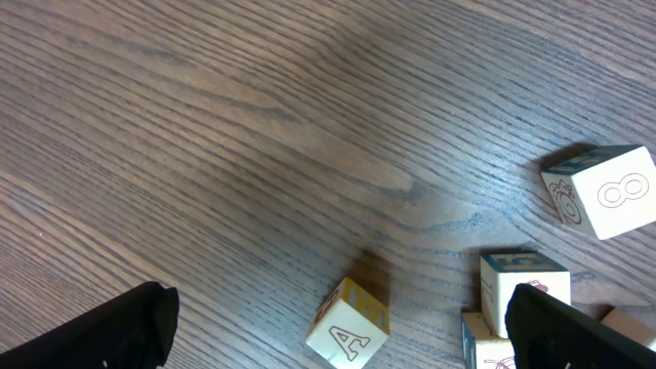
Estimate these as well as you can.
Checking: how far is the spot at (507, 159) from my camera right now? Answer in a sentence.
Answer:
Measured from the camera, the spot at (507, 159) is 171 mm away.
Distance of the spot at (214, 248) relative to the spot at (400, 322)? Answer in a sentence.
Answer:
The distance from the spot at (400, 322) to the spot at (214, 248) is 117 mm.
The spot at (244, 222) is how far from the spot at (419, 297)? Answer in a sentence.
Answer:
The straight-line distance between the spot at (419, 297) and the spot at (244, 222) is 109 mm.
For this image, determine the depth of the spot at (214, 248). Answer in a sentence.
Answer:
The camera sees the spot at (214, 248) at a depth of 202 mm.
